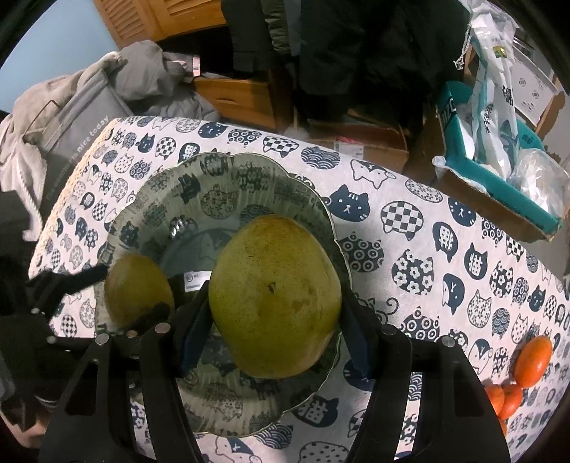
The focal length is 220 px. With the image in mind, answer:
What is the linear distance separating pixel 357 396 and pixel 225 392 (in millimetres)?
114

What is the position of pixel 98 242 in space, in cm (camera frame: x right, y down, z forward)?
(-26.1, 1.8, 24.6)

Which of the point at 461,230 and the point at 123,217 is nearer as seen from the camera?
the point at 461,230

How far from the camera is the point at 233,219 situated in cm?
22.1

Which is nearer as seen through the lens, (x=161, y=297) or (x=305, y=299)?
(x=305, y=299)

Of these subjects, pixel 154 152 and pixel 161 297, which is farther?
pixel 154 152

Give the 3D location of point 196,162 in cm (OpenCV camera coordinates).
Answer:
(-9.2, -8.0, 23.8)

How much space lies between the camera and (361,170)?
0.648ft

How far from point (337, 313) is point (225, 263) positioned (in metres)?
0.06

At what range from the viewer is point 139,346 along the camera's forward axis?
0.06m

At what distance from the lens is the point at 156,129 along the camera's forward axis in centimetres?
28.1

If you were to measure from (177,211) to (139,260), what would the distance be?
0.09 m

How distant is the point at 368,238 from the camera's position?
175mm

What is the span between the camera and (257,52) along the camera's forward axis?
34.9 cm

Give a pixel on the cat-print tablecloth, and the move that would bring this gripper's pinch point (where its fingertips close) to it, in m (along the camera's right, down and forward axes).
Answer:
(410, 221), offset (0.117, -0.044, 0.037)

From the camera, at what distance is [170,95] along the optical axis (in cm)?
55.5

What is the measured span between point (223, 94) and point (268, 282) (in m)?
0.77

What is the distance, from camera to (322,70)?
30.1 centimetres

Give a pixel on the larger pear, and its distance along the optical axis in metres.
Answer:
[274, 296], 0.078 metres
